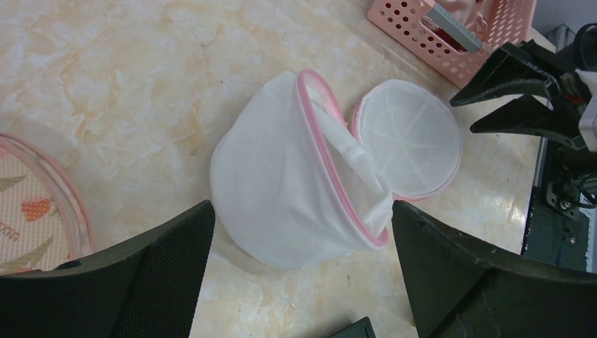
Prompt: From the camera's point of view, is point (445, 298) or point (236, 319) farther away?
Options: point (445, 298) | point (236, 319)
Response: point (236, 319)

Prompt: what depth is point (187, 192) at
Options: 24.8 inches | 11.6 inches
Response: 11.6 inches

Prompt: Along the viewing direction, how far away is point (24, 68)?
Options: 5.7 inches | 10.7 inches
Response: 10.7 inches

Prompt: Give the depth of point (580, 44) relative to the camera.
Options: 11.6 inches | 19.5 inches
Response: 11.6 inches

